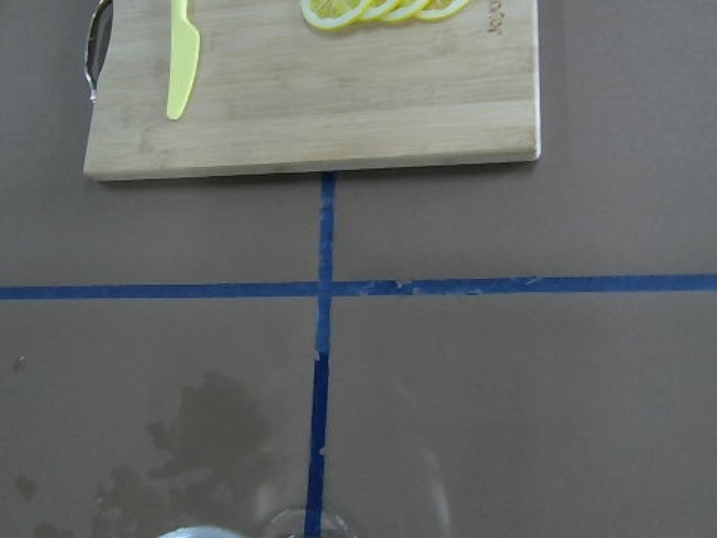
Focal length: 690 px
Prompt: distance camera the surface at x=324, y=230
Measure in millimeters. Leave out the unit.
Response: 470

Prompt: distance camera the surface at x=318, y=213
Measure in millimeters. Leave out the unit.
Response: 473

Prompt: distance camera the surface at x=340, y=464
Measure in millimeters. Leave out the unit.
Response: 432

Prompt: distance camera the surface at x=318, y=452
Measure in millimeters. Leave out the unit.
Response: 437

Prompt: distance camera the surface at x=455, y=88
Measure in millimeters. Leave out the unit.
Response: 450

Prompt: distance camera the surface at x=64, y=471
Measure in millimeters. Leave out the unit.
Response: 480

